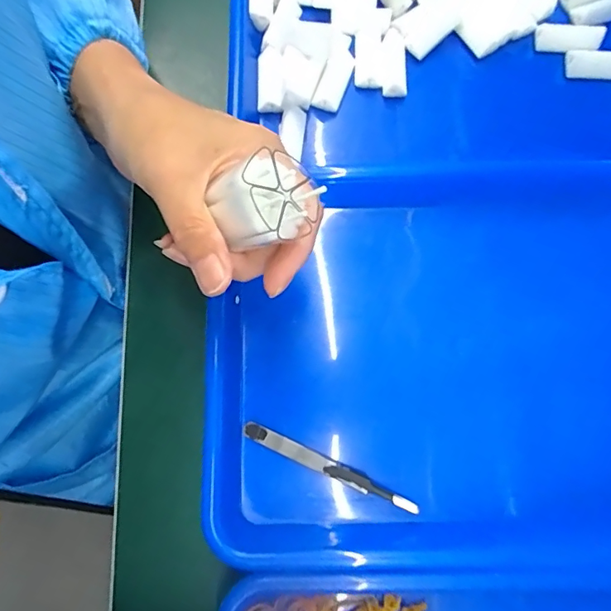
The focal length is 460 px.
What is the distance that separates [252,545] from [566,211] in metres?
0.299

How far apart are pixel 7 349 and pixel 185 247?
9.9 centimetres

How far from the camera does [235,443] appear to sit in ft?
0.970

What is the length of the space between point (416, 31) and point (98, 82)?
241mm

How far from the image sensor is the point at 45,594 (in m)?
0.918

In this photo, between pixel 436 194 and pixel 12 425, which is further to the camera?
pixel 436 194

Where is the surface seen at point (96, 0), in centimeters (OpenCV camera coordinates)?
(-11.0, -16.0, 24.1)

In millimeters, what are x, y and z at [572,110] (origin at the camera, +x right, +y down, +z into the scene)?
(199, -145, 341)

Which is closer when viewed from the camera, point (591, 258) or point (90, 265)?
point (90, 265)

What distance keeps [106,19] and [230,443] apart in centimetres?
25.3

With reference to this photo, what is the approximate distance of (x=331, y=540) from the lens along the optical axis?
0.282m

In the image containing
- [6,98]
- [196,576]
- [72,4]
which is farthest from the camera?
[196,576]

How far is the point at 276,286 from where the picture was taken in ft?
0.717

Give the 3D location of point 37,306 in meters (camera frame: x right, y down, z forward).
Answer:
(-0.133, 0.001, 0.227)

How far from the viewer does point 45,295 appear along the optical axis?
0.229 metres

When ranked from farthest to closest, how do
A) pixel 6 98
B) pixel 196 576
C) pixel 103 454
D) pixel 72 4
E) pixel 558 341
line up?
pixel 103 454 → pixel 558 341 → pixel 196 576 → pixel 72 4 → pixel 6 98

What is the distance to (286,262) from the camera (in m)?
0.217

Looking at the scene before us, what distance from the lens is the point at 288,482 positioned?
0.294 m

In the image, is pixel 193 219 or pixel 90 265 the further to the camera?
pixel 90 265

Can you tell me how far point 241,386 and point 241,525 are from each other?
3.31 inches

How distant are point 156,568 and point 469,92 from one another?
399 millimetres

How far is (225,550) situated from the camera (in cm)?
26.7

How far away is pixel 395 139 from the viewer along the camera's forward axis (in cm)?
33.9
